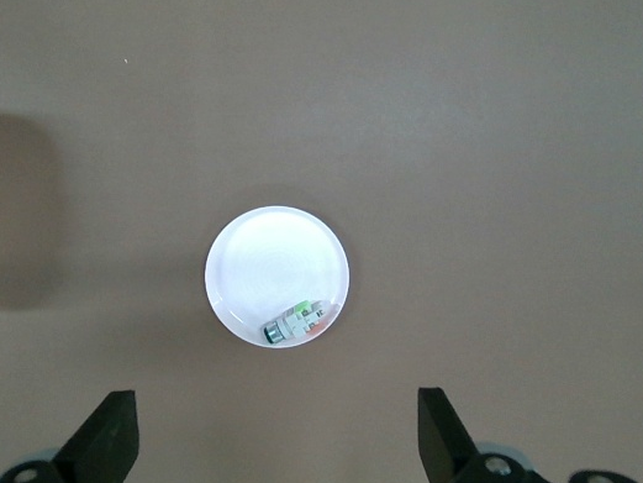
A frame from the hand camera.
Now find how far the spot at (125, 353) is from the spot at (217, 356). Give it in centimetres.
12.4 centimeters
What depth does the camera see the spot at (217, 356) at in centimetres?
64.0 centimeters
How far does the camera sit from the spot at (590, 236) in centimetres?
63.4 centimeters
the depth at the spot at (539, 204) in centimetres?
62.6 centimeters
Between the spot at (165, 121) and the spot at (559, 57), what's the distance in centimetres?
50.7 centimeters
